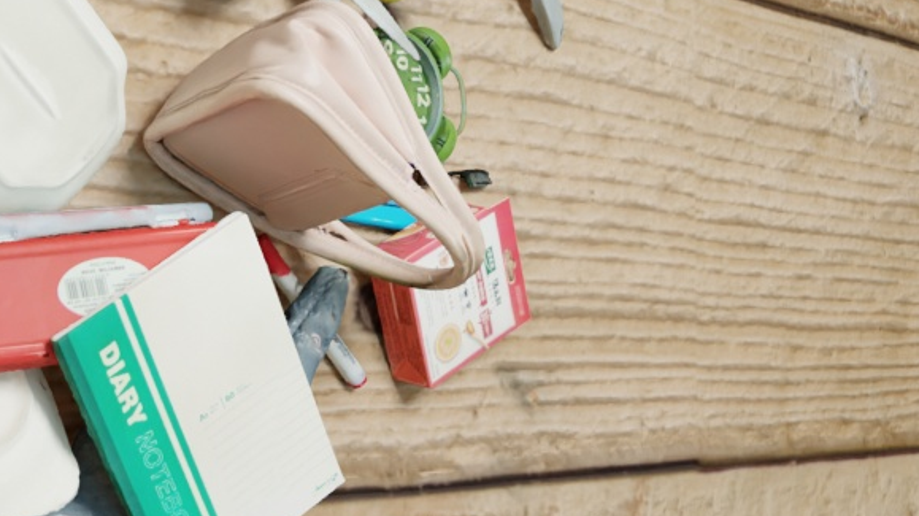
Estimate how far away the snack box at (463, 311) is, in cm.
115.0
